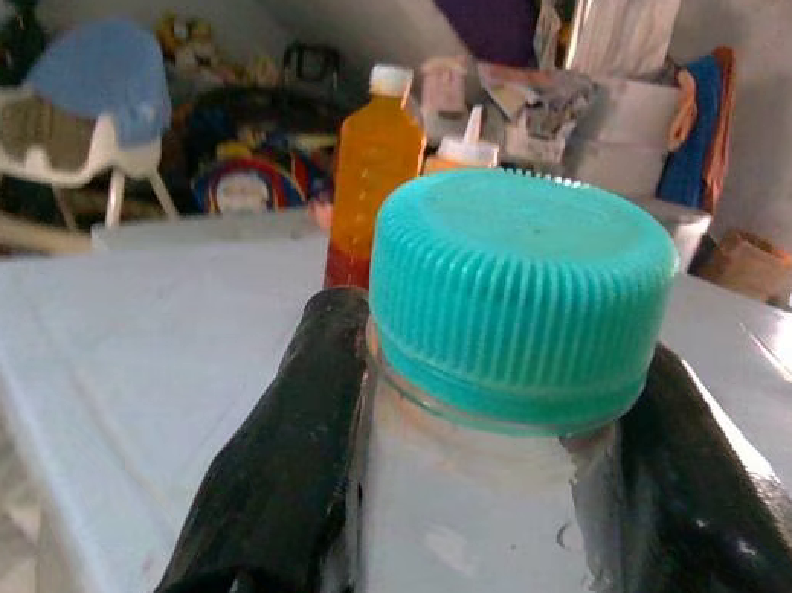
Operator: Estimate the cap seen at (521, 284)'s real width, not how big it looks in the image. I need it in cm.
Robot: I'd put it at 3.1 cm.
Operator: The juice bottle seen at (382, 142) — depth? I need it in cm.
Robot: 44.4 cm from the camera.
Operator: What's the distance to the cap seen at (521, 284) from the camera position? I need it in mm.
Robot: Depth: 58 mm.
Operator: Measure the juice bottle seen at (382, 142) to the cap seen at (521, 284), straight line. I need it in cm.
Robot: roughly 40.2 cm
